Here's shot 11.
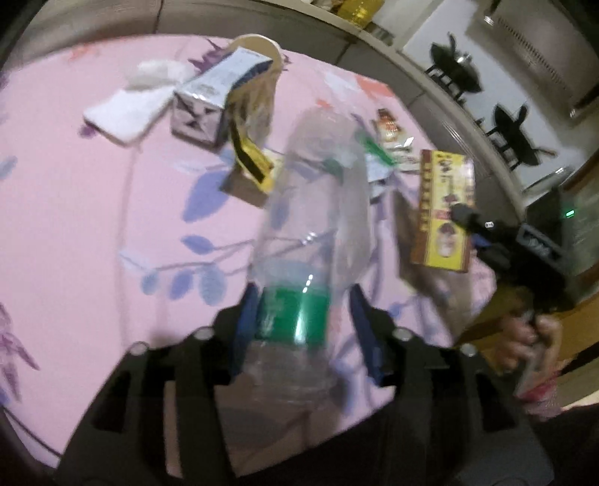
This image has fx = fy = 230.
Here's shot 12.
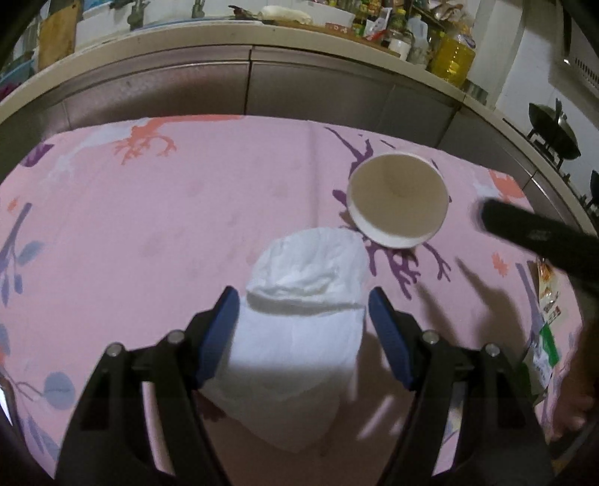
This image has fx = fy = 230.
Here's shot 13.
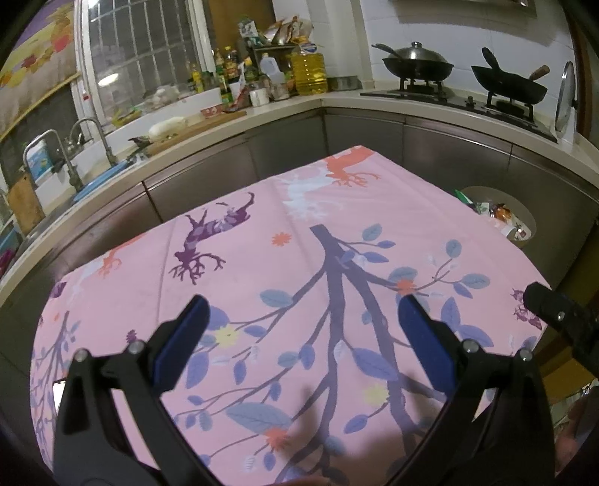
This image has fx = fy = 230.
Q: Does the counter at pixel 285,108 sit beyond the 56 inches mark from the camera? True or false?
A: False
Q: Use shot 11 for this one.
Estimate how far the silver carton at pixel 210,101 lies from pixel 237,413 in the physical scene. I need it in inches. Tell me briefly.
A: Somewhere around 8.2 inches.
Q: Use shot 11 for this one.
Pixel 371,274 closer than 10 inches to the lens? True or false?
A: True
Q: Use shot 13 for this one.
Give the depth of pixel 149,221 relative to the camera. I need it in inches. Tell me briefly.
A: It's about 23.8 inches away.
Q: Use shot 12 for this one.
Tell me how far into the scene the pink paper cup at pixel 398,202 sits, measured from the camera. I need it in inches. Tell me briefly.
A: Maybe 6.2 inches.
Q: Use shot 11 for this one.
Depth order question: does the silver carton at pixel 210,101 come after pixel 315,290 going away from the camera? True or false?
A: True
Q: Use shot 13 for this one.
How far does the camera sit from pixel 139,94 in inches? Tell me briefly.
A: Maybe 32.0 inches.
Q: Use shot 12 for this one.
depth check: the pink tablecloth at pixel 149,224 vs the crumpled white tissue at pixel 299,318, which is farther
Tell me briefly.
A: The pink tablecloth is the farther one.
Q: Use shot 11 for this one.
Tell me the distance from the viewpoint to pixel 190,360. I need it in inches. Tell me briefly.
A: It's 2.3 inches away.
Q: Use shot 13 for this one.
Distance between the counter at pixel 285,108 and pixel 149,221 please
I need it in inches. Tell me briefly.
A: Somewhere around 24.6 inches.
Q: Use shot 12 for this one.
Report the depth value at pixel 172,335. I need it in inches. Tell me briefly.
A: Estimated at 2.8 inches.
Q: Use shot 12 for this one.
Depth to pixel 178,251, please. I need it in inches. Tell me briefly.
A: I'd estimate 5.4 inches.
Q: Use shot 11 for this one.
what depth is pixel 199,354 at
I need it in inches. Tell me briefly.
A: About 2.5 inches from the camera.
